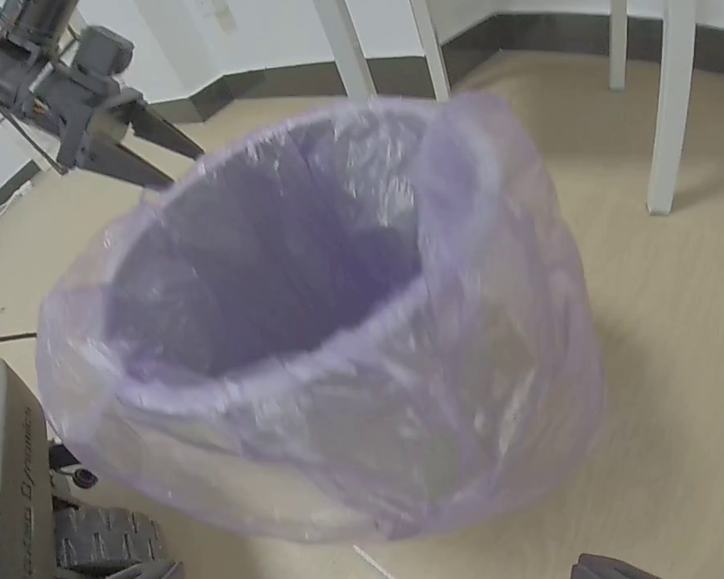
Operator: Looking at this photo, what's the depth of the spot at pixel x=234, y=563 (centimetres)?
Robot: 32.3 cm
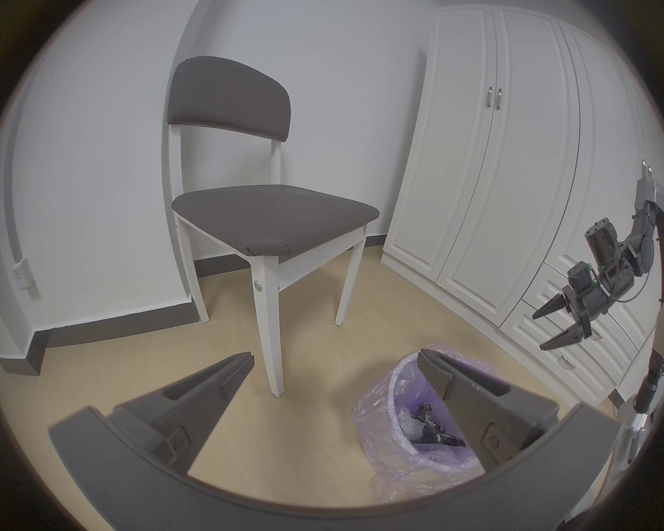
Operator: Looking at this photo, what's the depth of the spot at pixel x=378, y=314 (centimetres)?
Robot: 74.4 cm
